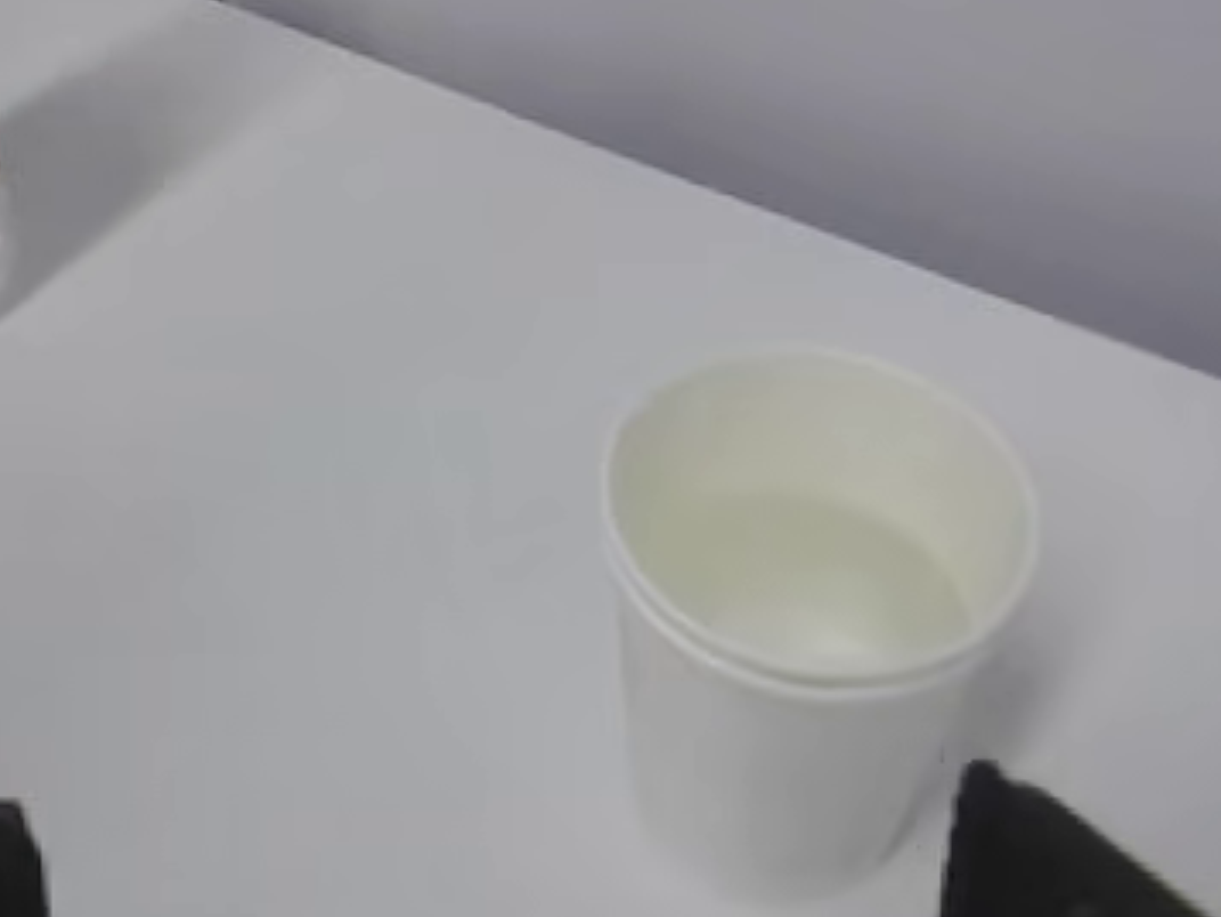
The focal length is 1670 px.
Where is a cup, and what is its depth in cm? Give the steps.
Position in the image: (822, 528)
Edges: (803, 349), (860, 873)
Size in pixels = sqrt((860 - 803)^2 + (873 - 349)^2) = 527 px
Physical size ≈ 10.2 cm
Depth = focal length * physical size / size in pixels = 1670 * 10.2 / 527 = 32.3 cm
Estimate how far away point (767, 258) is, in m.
0.470
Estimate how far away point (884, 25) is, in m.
0.465
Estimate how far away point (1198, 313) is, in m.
0.468
